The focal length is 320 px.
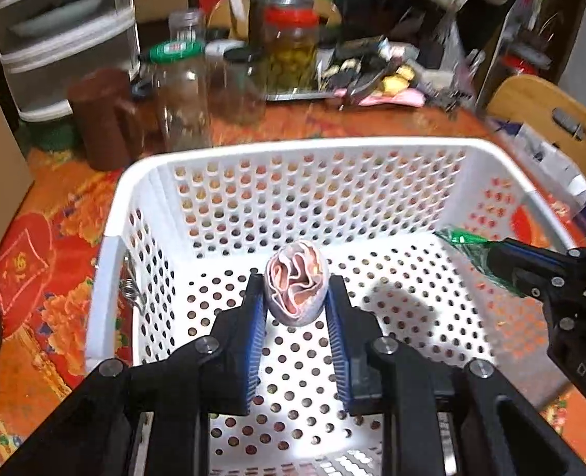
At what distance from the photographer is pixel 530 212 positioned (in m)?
0.20

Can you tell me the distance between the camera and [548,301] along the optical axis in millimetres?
109

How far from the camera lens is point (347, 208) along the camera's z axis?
27.3 centimetres

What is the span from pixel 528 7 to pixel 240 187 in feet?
7.86

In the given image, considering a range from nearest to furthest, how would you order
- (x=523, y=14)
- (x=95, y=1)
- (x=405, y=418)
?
(x=405, y=418)
(x=95, y=1)
(x=523, y=14)

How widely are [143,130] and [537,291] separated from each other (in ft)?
1.39

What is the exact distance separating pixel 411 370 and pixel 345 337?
2.3 cm

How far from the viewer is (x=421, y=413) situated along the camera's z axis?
0.05m

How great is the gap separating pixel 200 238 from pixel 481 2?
3.317ft

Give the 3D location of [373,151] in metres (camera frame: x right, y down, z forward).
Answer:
(0.062, -0.065, 0.233)

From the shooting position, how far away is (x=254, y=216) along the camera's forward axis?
10.19 inches

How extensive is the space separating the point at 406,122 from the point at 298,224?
1.069ft

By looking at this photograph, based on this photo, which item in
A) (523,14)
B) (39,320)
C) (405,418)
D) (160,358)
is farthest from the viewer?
(523,14)

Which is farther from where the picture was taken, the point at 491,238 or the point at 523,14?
the point at 523,14

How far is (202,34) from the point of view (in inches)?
16.06

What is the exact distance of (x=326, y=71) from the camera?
51.7cm

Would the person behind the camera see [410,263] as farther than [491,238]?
Yes

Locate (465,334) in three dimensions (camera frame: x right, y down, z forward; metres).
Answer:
(0.157, 0.093, 0.254)

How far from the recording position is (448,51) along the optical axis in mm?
672

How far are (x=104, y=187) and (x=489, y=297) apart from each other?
0.45 m

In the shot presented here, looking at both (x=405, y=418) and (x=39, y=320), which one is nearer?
(x=405, y=418)

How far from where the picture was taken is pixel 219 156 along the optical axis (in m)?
0.21

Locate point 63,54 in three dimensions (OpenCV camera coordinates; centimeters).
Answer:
(-30.6, -23.0, 28.3)
